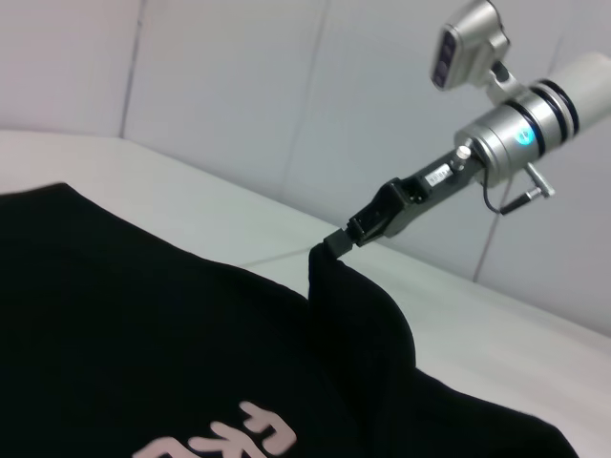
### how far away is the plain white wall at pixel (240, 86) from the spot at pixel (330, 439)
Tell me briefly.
roughly 814mm

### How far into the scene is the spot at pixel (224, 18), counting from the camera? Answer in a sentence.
Its depth is about 1087mm.

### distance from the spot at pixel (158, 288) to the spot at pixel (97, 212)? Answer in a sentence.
The distance is about 204mm.

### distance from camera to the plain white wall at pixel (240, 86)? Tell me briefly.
Close to 1096mm.

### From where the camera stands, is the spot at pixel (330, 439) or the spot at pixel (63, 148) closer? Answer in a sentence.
The spot at pixel (330, 439) is nearer.

